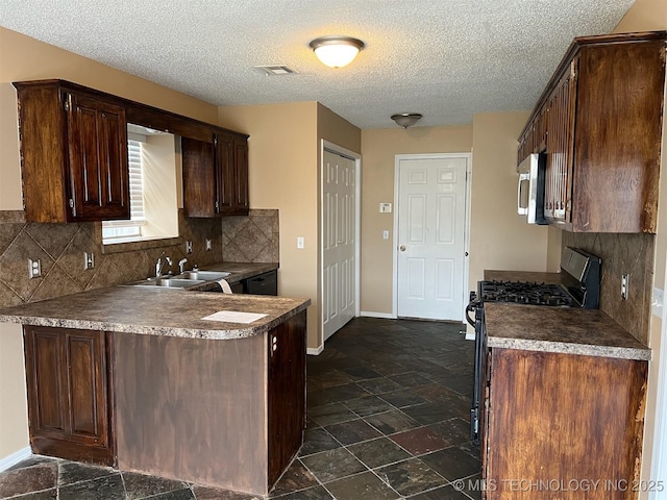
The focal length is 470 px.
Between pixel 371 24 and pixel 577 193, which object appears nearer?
pixel 577 193

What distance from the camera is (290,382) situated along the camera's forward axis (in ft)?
8.80

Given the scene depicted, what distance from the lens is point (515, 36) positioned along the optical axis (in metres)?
2.76

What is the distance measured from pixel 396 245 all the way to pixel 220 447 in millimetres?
4111

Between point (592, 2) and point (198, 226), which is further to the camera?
point (198, 226)

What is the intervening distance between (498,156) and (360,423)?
3.15 meters

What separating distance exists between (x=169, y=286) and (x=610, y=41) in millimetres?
3154

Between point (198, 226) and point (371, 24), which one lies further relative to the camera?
point (198, 226)

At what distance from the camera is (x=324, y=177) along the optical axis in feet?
15.8

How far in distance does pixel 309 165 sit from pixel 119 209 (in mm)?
1958

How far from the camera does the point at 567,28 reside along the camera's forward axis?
2.64 metres

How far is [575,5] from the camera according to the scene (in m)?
2.35

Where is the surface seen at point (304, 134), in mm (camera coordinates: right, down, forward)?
(-277, -1115, 4555)

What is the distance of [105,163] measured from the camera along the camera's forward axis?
2.97m

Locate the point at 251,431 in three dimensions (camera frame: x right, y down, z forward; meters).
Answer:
(-0.42, 0.93, 2.40)

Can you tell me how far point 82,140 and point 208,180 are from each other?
4.88ft

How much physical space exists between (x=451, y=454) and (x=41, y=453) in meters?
2.46

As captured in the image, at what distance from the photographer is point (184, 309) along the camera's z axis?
2.62 metres

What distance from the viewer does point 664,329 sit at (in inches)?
70.2

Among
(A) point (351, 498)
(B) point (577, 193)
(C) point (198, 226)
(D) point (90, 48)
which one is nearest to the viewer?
(B) point (577, 193)

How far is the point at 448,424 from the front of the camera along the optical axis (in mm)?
3236

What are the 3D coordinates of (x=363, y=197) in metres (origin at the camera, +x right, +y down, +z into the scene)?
(0.39, -0.70, 6.21)

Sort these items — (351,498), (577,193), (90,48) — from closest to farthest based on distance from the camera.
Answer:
(577,193) < (351,498) < (90,48)
